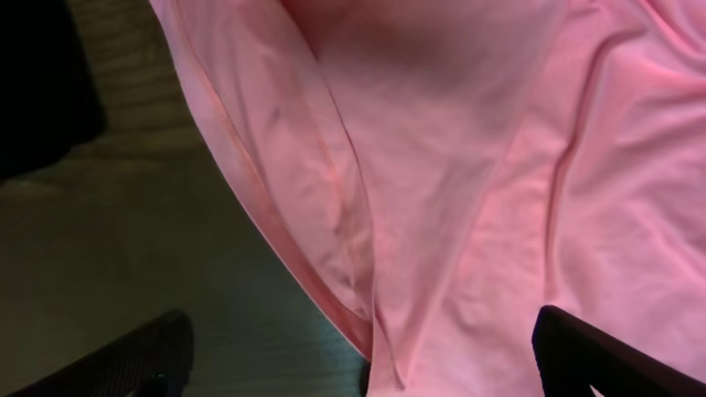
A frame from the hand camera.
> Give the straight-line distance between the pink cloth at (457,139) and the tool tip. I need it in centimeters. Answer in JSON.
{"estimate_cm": 14.7}
